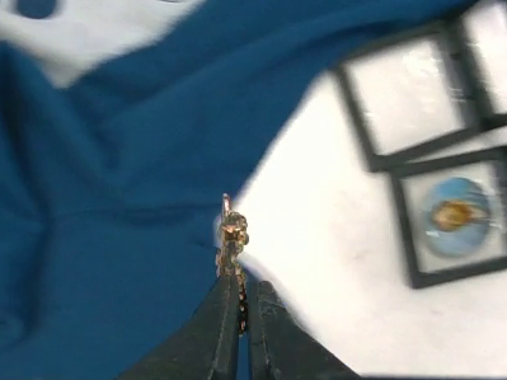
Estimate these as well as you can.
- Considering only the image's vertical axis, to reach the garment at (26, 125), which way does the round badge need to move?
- Up.
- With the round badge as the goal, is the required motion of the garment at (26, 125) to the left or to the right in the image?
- Right.
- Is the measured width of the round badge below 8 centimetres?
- Yep.
